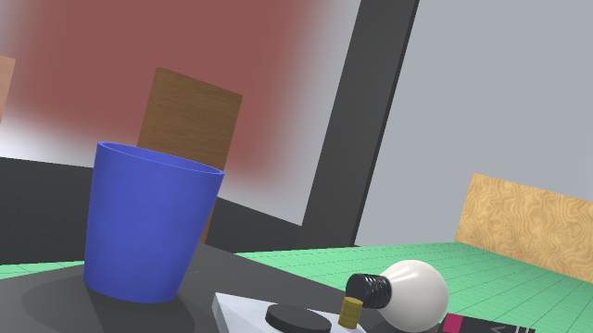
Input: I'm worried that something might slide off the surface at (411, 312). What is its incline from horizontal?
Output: 75°
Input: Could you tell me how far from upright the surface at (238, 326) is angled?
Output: 90°
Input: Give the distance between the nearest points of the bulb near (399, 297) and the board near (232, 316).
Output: 1.0 centimetres
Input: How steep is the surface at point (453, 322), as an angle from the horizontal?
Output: 90°
